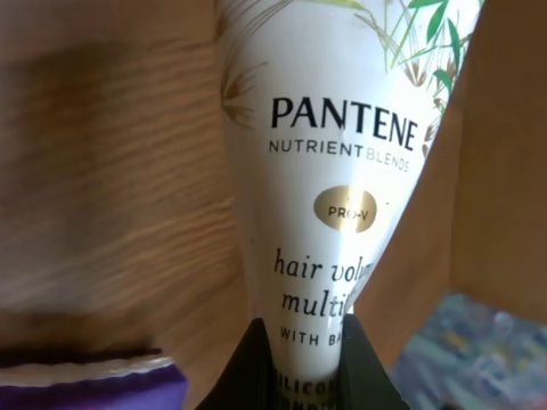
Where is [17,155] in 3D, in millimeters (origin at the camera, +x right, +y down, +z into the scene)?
(-134, -26, 199)

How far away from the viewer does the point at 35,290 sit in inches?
8.65

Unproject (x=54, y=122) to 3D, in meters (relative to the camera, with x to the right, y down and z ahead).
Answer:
(-0.120, -0.045, 0.207)

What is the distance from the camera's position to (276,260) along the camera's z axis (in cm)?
7.2

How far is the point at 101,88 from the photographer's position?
8.68 inches

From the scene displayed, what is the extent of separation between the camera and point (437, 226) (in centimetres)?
66.9

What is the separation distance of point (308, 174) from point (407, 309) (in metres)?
0.652

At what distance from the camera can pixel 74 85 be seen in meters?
0.210

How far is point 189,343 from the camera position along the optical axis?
0.310 metres

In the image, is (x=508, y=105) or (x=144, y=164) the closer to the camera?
(x=144, y=164)

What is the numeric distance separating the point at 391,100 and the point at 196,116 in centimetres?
21.4

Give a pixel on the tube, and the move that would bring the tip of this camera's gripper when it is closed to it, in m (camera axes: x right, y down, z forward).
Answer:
(325,171), offset (0.006, -0.040, -0.026)

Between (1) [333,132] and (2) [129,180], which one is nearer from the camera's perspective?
(1) [333,132]

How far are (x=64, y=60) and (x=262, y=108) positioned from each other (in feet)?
0.600

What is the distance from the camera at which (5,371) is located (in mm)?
193

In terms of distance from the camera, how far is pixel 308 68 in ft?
0.225

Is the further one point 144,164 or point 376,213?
point 144,164

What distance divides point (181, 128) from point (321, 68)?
20.8cm
